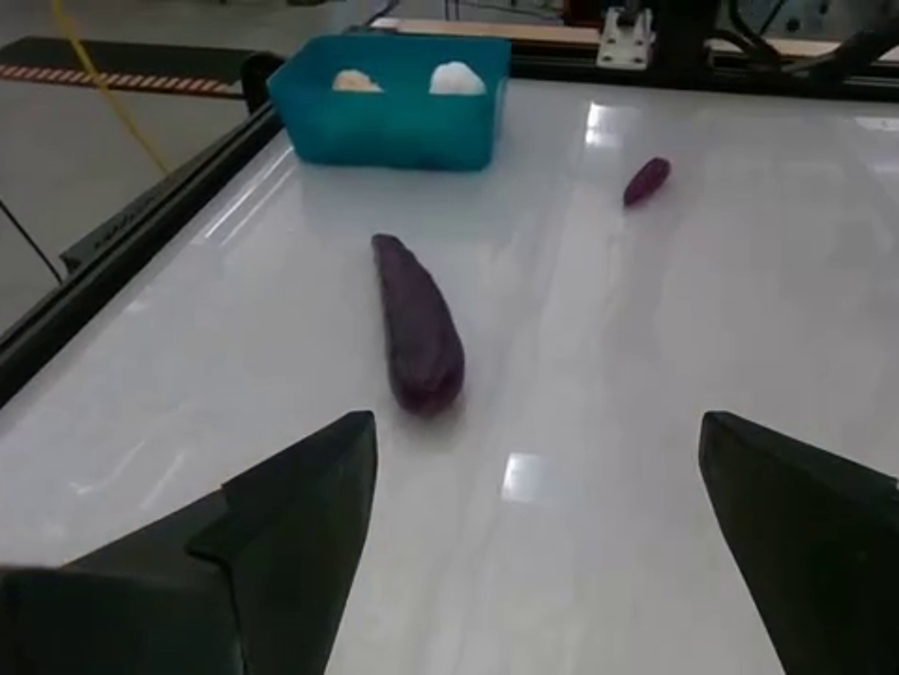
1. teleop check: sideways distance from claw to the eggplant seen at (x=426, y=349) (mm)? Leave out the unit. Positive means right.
-42
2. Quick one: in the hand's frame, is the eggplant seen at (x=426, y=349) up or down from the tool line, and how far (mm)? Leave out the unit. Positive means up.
-54
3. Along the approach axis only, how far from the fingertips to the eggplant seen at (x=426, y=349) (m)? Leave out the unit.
0.20
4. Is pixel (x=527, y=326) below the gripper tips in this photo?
no
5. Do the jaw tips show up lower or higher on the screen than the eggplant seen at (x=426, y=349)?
lower
